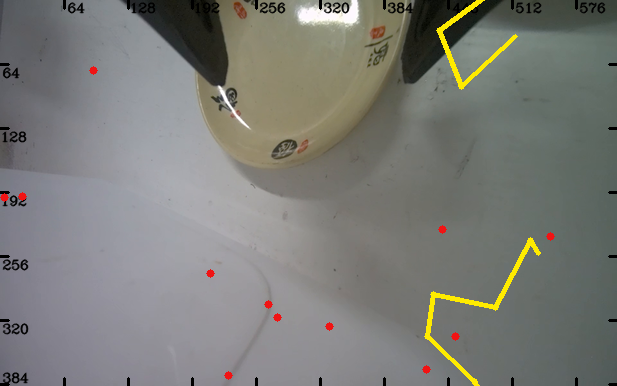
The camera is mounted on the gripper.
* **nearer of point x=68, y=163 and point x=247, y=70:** point x=247, y=70
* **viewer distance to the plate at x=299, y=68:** 14 centimetres
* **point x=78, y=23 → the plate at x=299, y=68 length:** 38 centimetres
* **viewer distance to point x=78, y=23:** 30 centimetres
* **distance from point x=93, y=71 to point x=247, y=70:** 27 centimetres
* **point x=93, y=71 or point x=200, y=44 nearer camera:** point x=200, y=44
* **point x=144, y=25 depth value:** 22 centimetres
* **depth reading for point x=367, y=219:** 12 centimetres
